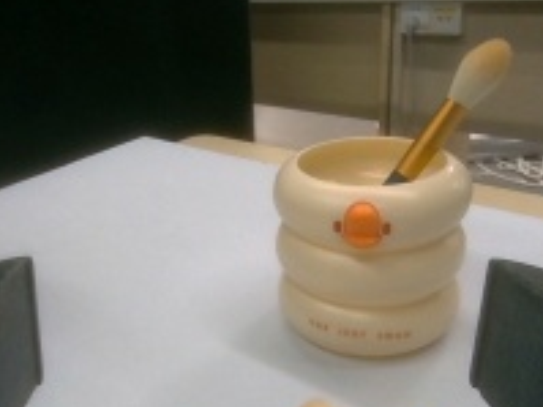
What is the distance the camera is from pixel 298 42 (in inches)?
91.42

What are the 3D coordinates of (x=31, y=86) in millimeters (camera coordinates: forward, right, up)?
(887, -369, 181)

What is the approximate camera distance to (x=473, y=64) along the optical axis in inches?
12.67

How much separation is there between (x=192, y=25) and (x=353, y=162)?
41.04 inches

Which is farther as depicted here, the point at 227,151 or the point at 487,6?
the point at 487,6

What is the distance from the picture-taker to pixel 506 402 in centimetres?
9.5

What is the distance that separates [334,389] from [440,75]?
1.864 metres

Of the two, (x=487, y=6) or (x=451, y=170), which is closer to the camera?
(x=451, y=170)

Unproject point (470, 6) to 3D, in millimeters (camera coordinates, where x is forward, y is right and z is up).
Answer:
(1899, 585, 582)

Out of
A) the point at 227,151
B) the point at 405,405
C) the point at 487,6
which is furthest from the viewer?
the point at 487,6

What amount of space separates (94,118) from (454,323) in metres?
0.804

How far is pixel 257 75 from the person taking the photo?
98.76 inches

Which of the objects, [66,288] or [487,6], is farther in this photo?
[487,6]

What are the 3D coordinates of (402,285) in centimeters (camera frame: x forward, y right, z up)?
(30.2, 6.4, -4.1)

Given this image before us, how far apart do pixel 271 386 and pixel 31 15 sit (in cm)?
76.9

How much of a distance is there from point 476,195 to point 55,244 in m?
0.385

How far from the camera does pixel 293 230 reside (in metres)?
0.321

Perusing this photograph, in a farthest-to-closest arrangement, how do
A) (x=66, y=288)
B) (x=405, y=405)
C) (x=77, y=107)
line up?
(x=77, y=107) → (x=66, y=288) → (x=405, y=405)

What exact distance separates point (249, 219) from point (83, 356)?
0.671 ft

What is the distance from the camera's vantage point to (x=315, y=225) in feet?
0.979

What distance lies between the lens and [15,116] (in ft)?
2.854

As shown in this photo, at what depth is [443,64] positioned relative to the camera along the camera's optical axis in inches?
79.08

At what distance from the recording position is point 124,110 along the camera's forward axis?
41.97 inches
